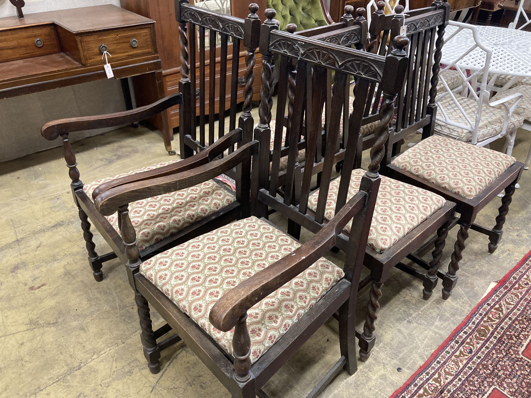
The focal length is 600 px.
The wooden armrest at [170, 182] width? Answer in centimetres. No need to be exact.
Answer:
5 centimetres
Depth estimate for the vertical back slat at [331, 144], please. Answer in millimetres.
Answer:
1670 millimetres
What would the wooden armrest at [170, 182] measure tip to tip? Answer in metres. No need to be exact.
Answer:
0.50 metres
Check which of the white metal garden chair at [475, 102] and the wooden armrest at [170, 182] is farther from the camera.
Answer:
the white metal garden chair
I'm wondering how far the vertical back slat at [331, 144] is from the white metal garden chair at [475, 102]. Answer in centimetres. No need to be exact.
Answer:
139 centimetres
